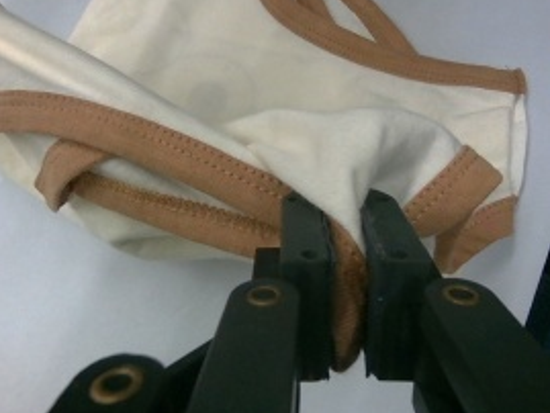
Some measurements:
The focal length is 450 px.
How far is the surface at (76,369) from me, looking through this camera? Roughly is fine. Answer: Close to 19 centimetres.
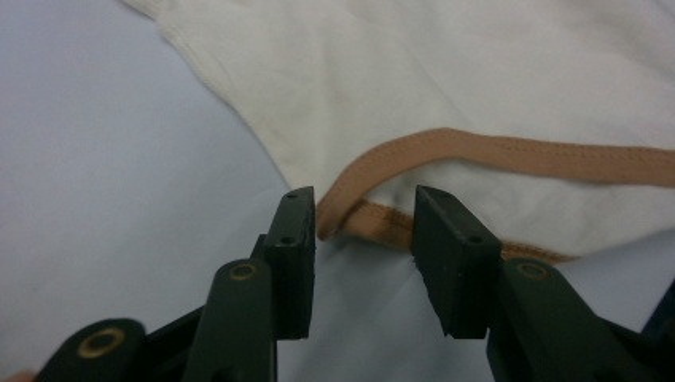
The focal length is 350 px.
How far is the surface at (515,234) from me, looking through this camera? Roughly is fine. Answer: Close to 10 centimetres.
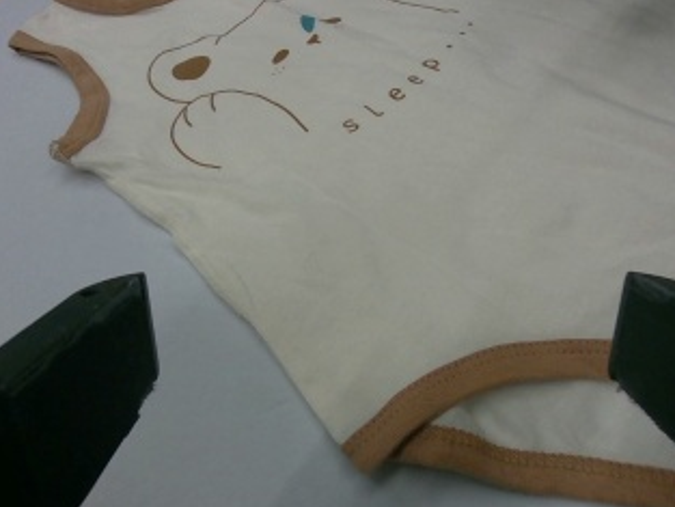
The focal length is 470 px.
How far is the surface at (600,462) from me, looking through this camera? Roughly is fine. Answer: Close to 13 centimetres.
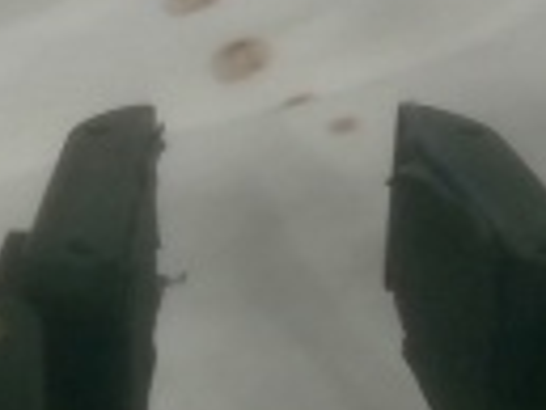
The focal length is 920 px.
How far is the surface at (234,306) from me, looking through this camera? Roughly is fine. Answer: Close to 14 centimetres.
